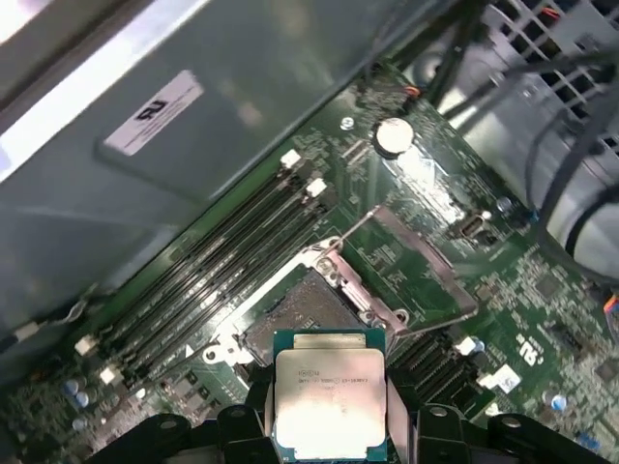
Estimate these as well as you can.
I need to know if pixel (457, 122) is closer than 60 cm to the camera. Yes.
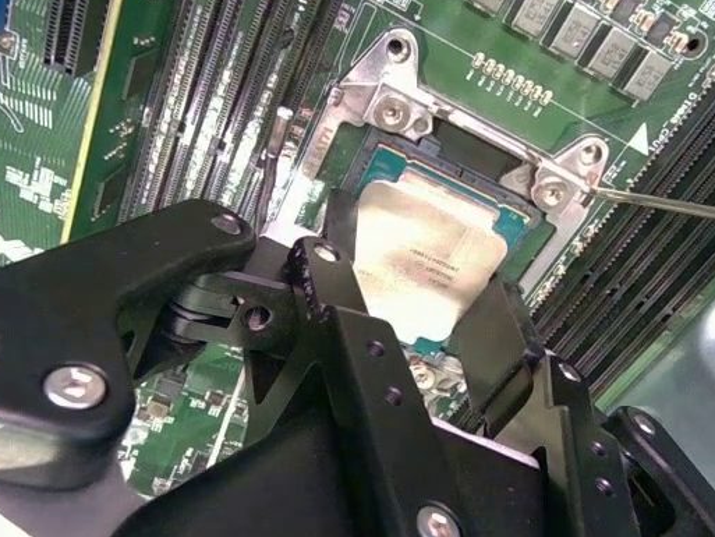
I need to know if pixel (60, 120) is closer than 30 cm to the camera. Yes.
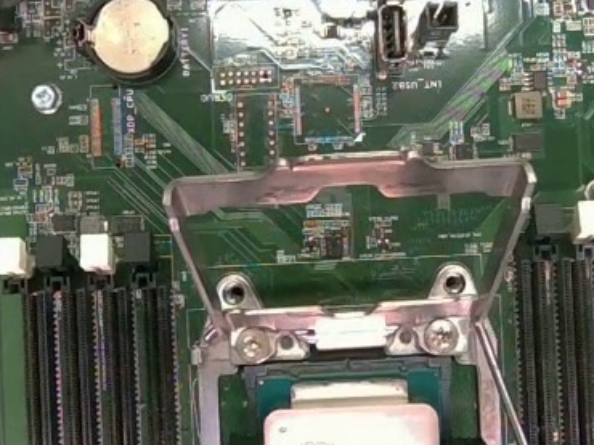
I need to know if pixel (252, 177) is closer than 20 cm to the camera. Yes.
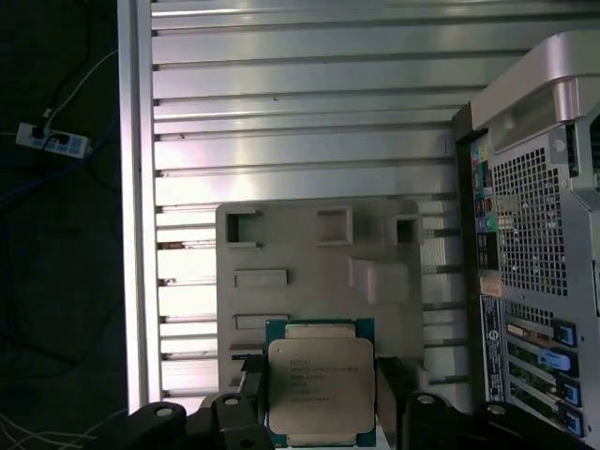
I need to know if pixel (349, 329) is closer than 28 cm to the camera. Yes.
